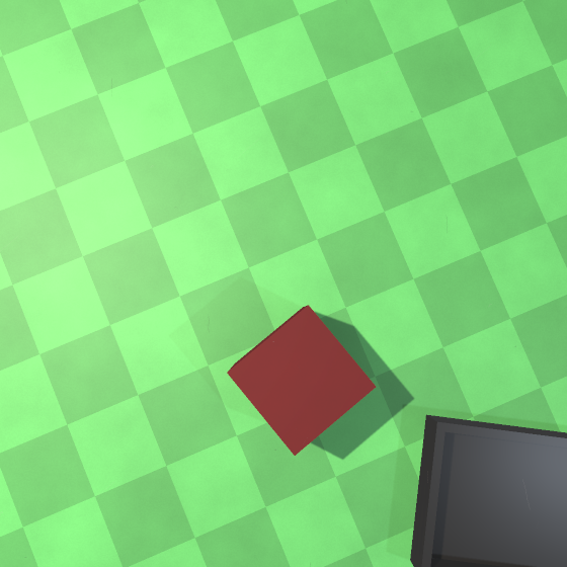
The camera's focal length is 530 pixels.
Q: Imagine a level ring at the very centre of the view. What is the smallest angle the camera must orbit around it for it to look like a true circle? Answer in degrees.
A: 4
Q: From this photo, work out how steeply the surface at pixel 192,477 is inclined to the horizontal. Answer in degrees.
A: 0
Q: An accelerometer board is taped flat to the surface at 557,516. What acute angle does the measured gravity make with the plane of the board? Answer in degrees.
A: 90
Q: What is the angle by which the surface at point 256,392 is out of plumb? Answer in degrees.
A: 90
